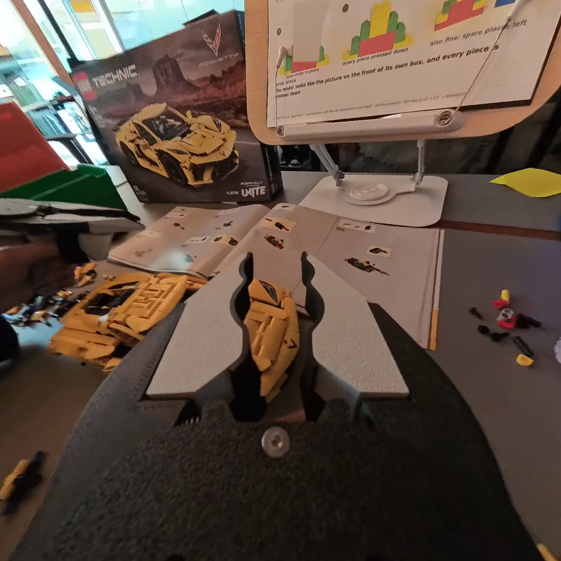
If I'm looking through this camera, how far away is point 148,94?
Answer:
0.419 m or so.
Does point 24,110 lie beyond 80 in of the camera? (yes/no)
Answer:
yes
